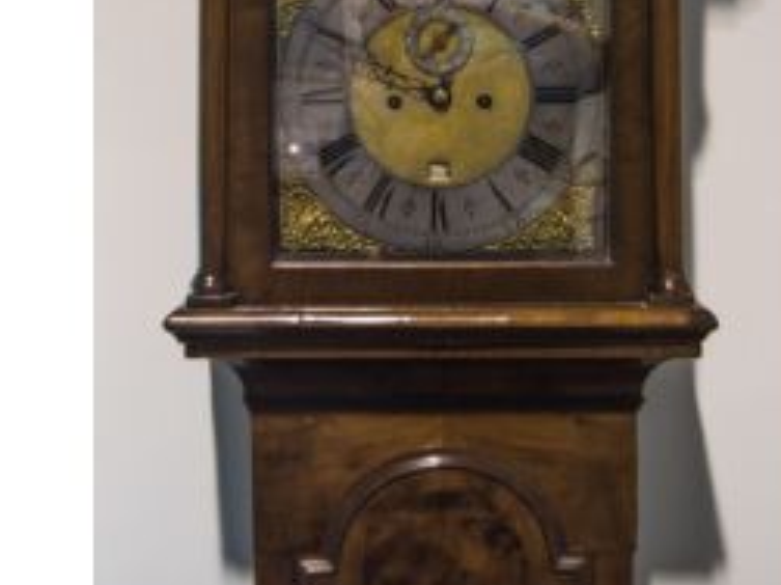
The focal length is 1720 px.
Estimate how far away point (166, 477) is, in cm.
181.4
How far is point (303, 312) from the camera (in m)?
1.55
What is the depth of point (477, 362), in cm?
158.2
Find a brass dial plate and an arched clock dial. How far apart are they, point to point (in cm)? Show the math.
Brass dial plate: at (440, 48), depth ≈ 157.5 cm
Arched clock dial: at (440, 94), depth ≈ 157.4 cm
Offset in the image plane ≈ 4.3 cm
Depth offset = 157.5 − 157.4 = 0.1 cm
Distance = √(offset in the image plane² + depth offset²) = √(4.3² + 0.1²) = 4.3 cm
